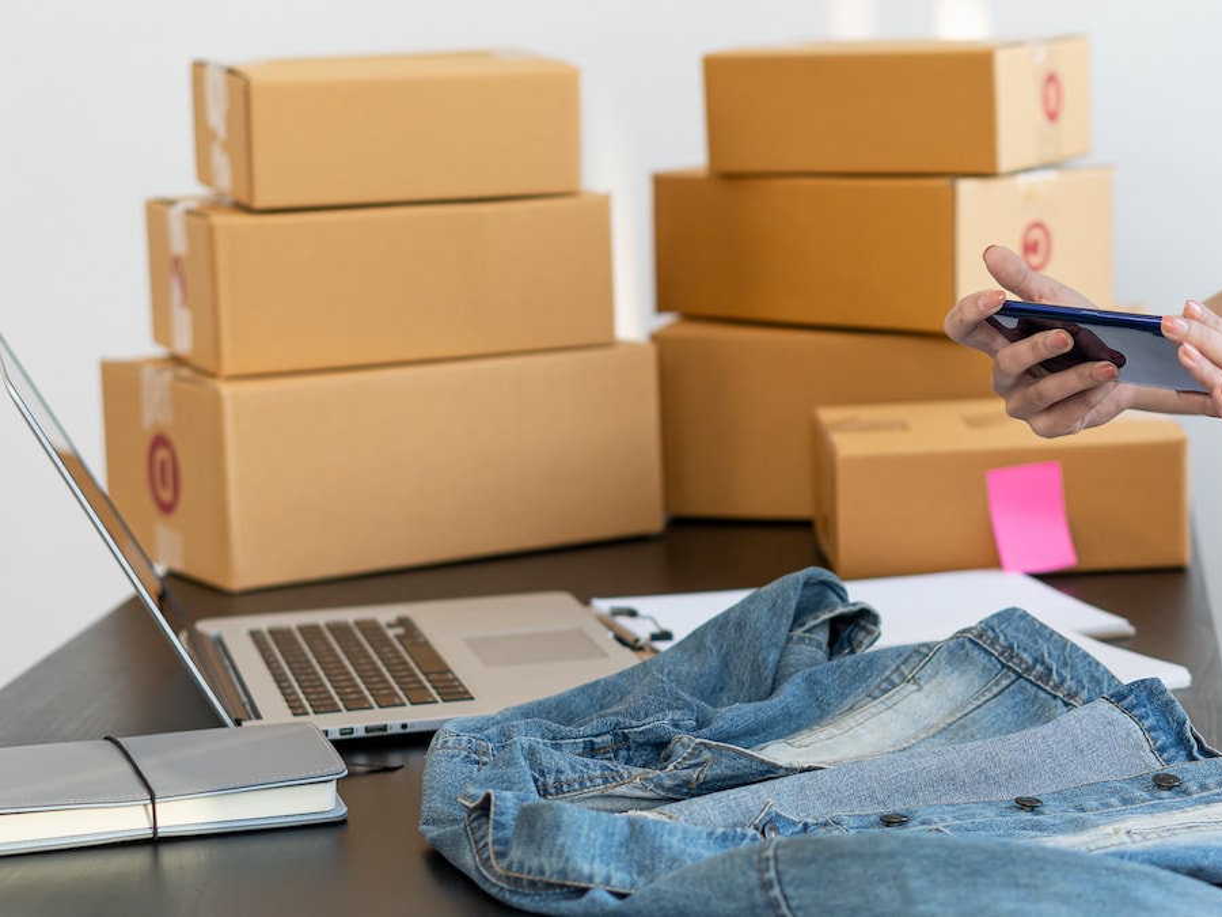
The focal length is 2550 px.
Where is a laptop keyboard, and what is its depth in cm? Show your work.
Location: (356, 666)
Edge pixels: (261, 656), (463, 682)
Size in pixels = √((463 - 261)² + (682 - 656)²) = 204 px
Physical size ≈ 12.3 cm
Depth = focal length · physical size / size in pixels = 2550 · 12.3 / 204 = 153.8 cm
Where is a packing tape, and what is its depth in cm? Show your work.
Location: (179, 276)
Edge pixels: (179, 200), (179, 353)
Size in pixels = 353 - 200 = 153 px
Physical size ≈ 10.9 cm
Depth = focal length · physical size / size in pixels = 2550 · 10.9 / 153 = 181.7 cm
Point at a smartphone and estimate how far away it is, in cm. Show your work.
Location: (1101, 341)
Edge pixels: (997, 310), (1203, 386)
Size in pixels = √((1203 - 997)² + (386 - 310)²) = 220 px
Physical size ≈ 12.4 cm
Depth = focal length · physical size / size in pixels = 2550 · 12.4 / 220 = 143.7 cm
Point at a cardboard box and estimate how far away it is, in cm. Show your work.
Location: (382, 461)
Edge pixels: (107, 476), (655, 446)
Size in pixels = √((655 - 107)² + (476 - 446)²) = 549 px
Physical size ≈ 39.2 cm
Depth = focal length · physical size / size in pixels = 2550 · 39.2 / 549 = 182.1 cm
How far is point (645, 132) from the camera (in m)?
2.363
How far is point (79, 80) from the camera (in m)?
2.400
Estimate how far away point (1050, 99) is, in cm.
191.1
